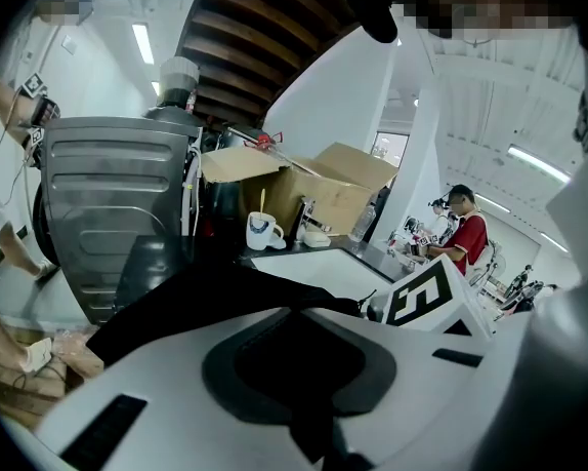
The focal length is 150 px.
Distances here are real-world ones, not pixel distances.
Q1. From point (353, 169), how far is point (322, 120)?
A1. My estimate is 731 mm.

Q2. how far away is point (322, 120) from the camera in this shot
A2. 1221 mm.

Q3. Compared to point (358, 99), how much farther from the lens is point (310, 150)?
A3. It's 418 mm deeper.

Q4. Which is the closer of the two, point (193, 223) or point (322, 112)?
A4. Point (193, 223), by the look of it.

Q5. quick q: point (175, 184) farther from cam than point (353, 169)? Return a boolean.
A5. false

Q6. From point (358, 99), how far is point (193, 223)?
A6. About 1432 mm.

